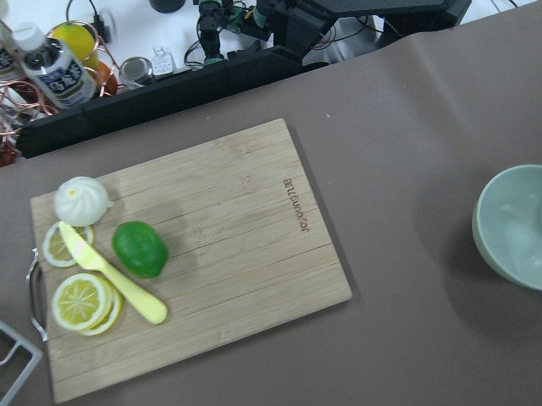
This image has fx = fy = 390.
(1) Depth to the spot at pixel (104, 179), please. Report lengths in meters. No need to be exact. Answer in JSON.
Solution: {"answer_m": 0.49}
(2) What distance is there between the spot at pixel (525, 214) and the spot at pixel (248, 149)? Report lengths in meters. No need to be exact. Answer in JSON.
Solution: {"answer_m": 0.34}
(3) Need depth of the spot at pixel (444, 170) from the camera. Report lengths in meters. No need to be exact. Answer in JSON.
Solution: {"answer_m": 0.49}
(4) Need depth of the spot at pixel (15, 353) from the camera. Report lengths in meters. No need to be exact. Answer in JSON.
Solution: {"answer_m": 0.44}
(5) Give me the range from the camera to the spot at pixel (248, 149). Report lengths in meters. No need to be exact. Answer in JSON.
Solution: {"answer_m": 0.50}
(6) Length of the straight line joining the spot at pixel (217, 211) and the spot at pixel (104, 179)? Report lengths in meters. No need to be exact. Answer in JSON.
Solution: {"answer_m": 0.15}
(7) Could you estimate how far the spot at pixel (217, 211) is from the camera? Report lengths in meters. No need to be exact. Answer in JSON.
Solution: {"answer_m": 0.47}
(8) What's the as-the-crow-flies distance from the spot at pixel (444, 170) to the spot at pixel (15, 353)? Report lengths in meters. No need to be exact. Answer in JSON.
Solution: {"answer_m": 0.55}
